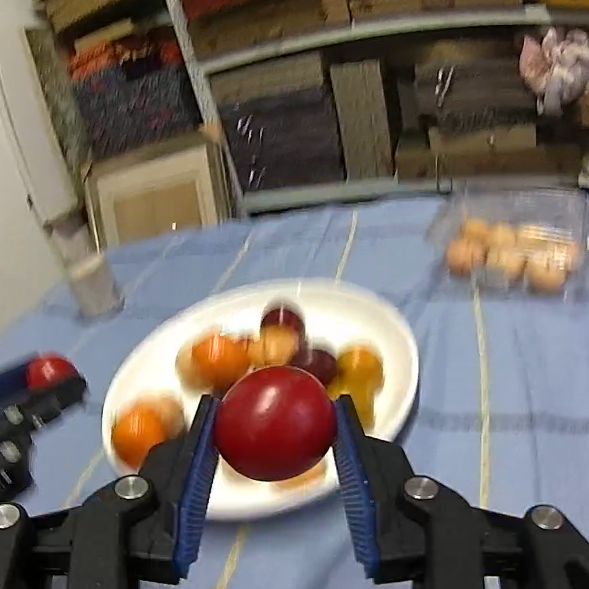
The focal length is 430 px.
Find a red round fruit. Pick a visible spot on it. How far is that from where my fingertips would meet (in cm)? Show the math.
Where the fingertips would meet: pixel (277, 419), depth: about 12.9 cm
Red round fruit: pixel (274, 423), depth: about 10.1 cm
Ahead = object depth - fingertip depth = 10.1 - 12.9 = -2.8 cm
Right of the fingertips: about -0.1 cm
Down from the fingertips: about -0.7 cm
Straight-line distance = sqrt(ahead^2 + right^2 + down^2) = sqrt((-2.8)^2 + (-0.1)^2 + (-0.7)^2) = 2.9 cm
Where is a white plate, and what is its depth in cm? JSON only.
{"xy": [343, 314], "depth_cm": 39.5}
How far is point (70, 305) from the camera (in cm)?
62.5
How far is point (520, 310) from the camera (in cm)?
35.7
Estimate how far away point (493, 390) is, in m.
0.294
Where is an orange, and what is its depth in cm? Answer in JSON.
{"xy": [136, 429], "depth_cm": 27.4}
